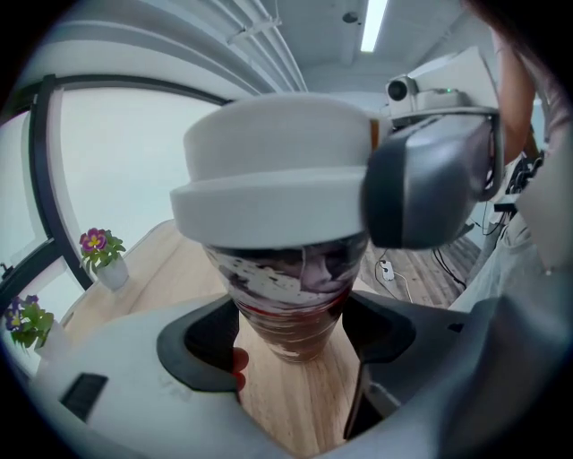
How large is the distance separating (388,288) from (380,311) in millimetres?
1207

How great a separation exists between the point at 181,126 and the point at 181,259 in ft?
4.03

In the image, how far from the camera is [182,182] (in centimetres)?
94.9

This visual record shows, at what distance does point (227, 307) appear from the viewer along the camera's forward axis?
0.267 feet

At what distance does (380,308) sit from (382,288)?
1180 mm

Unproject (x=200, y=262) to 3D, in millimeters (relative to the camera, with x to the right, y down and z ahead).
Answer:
(-209, 82, 282)

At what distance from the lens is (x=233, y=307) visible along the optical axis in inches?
3.44

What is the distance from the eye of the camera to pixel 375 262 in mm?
1174

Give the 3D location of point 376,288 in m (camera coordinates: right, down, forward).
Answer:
(0.695, 0.484, 0.914)

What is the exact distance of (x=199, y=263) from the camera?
0.28m

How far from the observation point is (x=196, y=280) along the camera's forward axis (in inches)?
9.02

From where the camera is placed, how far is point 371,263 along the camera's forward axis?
1.17 metres

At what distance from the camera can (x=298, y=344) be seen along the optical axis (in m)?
0.09

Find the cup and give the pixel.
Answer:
(288, 282)
